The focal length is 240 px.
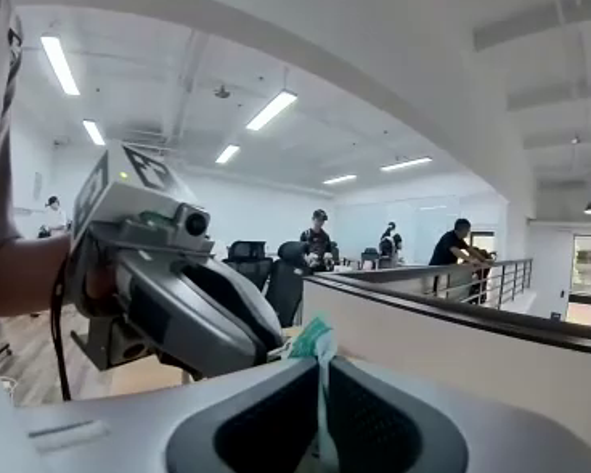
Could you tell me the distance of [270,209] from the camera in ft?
22.182

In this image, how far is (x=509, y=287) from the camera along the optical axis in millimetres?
3734

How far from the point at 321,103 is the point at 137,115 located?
3.667 meters

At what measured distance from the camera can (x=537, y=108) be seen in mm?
2486

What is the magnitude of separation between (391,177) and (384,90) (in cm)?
482.3

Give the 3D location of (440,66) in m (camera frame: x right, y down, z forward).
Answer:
(1.280, -1.587, 1.721)

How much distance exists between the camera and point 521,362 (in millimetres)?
372

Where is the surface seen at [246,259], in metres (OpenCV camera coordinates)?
(-0.415, 0.195, 2.044)

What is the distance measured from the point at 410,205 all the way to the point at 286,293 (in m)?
4.720

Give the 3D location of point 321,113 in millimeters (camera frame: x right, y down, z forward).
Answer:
(467, -2382, 4395)

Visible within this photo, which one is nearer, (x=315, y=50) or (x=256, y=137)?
(x=315, y=50)

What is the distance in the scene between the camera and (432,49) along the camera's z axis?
165.3cm

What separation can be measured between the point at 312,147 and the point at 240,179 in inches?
81.28

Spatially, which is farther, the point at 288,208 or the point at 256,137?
the point at 288,208

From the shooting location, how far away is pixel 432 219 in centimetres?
495.4

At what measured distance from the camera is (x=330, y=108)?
13.768ft

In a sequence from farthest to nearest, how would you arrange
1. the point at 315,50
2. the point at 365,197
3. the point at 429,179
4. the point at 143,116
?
the point at 365,197 > the point at 429,179 > the point at 143,116 > the point at 315,50

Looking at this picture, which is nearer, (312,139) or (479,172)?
(479,172)

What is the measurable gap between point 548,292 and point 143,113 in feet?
34.129

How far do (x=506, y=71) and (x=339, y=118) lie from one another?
10.025ft

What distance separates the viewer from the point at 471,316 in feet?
1.752

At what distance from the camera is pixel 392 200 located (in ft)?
18.963

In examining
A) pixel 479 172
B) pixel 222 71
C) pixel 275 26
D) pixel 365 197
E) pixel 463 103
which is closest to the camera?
pixel 275 26
